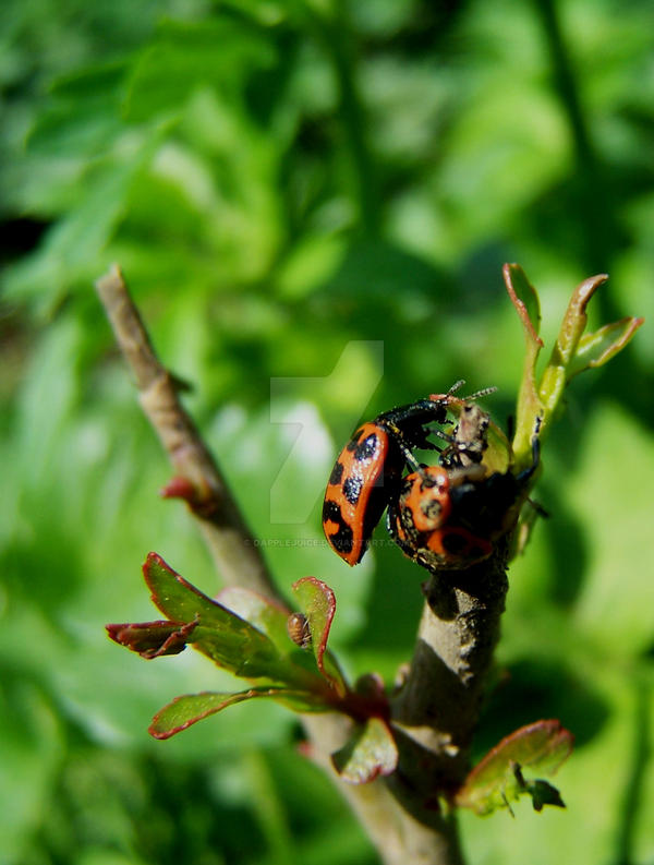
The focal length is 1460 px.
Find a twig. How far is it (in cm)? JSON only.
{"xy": [184, 445], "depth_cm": 6.2}
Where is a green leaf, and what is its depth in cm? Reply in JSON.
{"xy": [531, 356], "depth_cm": 4.8}
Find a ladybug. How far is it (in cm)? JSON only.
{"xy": [377, 470], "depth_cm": 6.0}
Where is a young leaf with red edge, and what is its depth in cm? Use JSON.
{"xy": [223, 632], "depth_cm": 5.0}
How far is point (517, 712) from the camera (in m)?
0.091
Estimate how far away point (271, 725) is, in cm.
8.6
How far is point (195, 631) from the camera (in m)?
0.050
